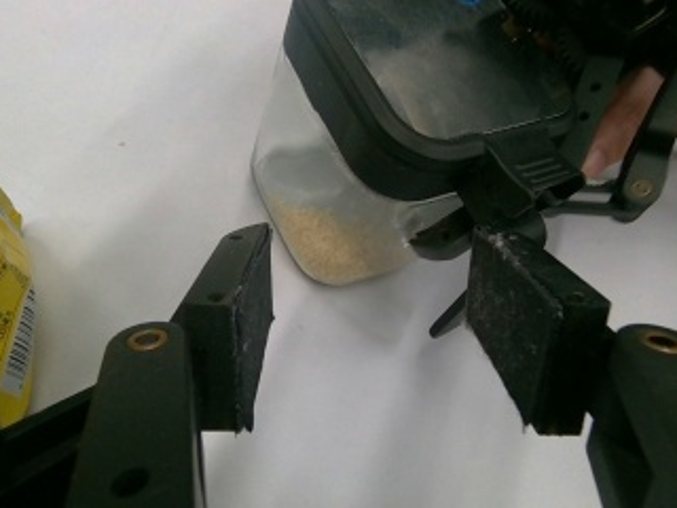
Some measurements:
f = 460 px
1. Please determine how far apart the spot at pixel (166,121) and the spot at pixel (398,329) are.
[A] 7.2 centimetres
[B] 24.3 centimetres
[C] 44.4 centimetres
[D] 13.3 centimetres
[D]
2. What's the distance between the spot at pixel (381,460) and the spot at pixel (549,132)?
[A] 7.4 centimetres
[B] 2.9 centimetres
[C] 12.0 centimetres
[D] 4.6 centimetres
[C]
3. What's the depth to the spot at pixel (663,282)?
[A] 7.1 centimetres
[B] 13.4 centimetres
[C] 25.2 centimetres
[C]
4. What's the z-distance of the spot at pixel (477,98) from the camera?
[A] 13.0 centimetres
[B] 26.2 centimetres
[A]
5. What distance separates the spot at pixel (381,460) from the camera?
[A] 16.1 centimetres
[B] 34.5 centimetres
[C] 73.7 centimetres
[A]
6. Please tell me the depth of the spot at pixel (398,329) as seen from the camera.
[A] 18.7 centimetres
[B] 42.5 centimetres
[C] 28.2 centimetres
[A]
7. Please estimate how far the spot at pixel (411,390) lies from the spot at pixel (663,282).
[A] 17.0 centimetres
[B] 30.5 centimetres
[A]
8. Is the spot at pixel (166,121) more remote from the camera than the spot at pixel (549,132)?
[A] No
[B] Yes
[B]
